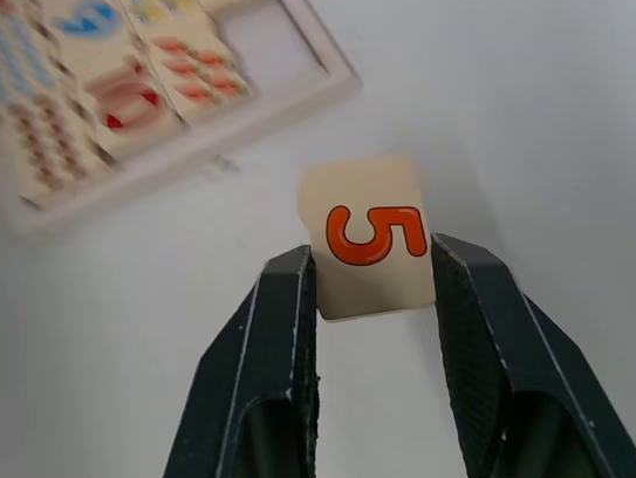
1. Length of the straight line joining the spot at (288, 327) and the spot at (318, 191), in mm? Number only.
43
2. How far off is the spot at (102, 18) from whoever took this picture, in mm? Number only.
175
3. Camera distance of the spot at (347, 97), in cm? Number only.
17.4
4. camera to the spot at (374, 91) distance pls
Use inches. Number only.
6.9
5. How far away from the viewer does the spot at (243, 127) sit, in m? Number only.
0.167
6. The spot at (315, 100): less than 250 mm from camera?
Yes.
